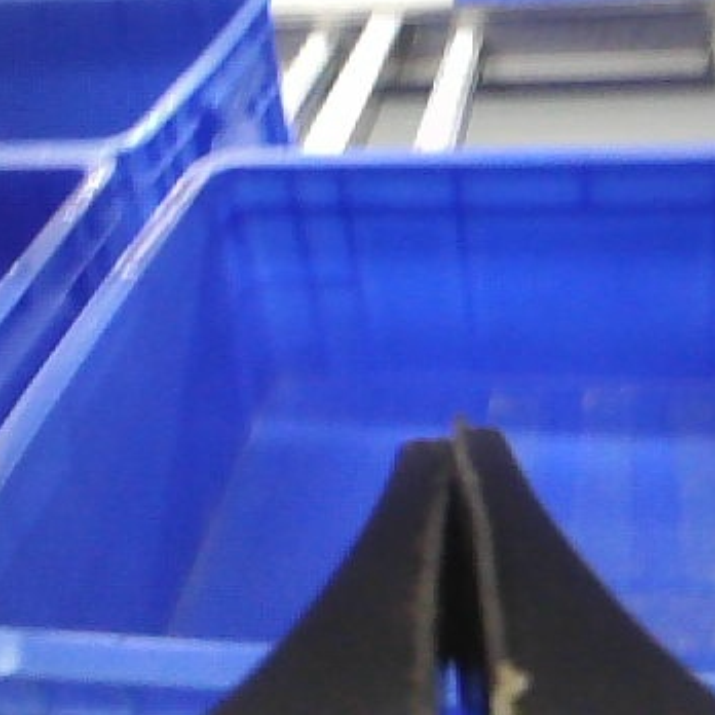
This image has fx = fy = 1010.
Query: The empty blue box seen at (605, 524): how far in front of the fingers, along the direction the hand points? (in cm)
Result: 34.6 centimetres.
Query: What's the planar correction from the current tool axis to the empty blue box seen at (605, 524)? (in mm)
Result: Right: 84 millimetres, down: 258 millimetres.
